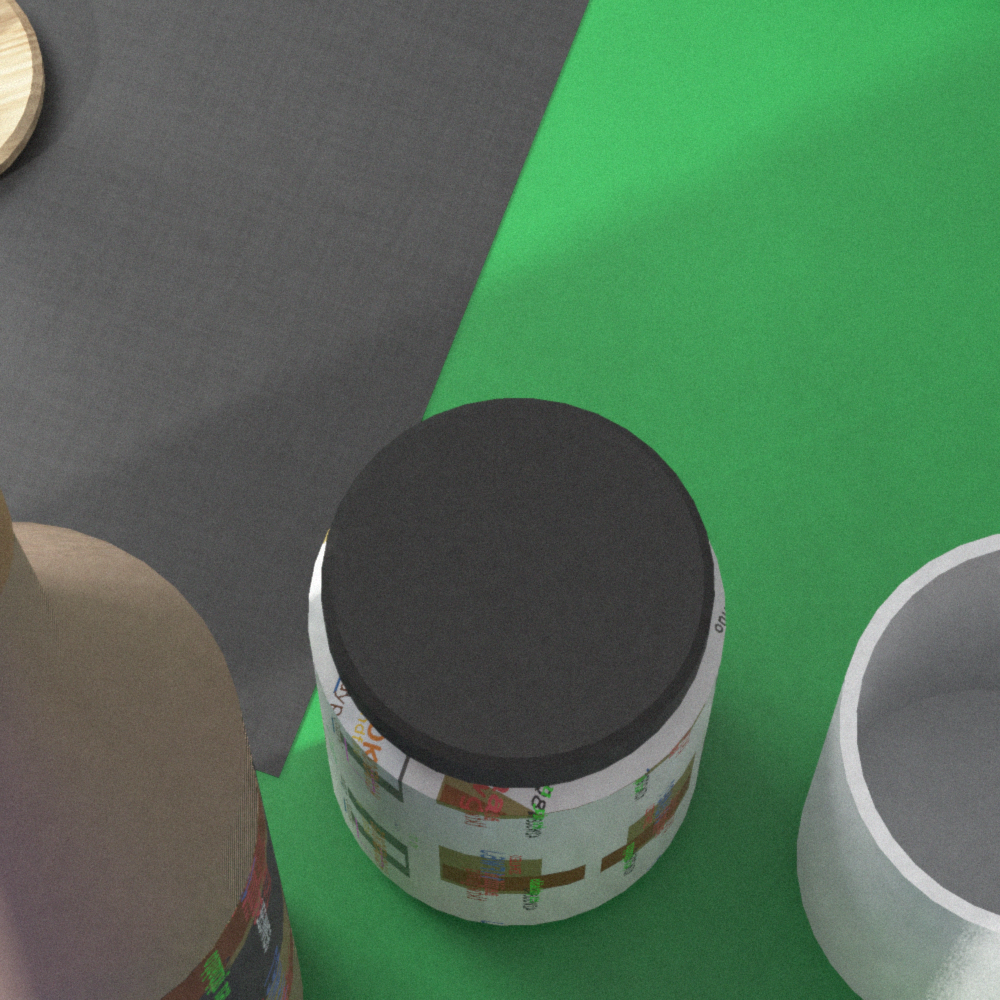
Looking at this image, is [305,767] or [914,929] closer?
[914,929]

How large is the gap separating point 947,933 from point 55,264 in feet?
0.84

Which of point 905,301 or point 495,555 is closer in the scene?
point 495,555

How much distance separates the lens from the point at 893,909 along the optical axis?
2.160ft

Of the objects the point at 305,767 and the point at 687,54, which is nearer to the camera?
the point at 305,767

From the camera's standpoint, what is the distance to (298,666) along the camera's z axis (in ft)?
2.46

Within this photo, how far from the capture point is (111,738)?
1.689 feet

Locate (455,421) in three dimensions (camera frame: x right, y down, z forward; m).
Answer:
(-0.008, -0.014, 0.647)

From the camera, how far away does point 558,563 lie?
638mm

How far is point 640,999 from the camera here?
0.73m

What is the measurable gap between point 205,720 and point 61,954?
0.04m

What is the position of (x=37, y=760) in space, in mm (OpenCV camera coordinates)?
(-65, 36, 503)

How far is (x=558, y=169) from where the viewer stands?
2.586ft

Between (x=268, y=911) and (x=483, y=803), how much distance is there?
0.152 feet

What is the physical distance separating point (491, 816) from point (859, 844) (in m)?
0.07

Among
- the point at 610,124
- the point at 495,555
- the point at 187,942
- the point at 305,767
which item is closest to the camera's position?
the point at 187,942

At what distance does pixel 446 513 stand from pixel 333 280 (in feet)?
0.49

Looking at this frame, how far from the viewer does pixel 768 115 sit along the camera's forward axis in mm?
793

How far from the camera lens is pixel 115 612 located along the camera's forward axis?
20.70 inches

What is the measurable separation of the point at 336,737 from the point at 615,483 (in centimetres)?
7.4

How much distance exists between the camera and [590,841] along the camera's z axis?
672 millimetres

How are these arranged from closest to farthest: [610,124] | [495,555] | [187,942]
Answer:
[187,942], [495,555], [610,124]

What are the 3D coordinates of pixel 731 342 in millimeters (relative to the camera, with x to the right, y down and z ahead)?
(50, -34, 775)
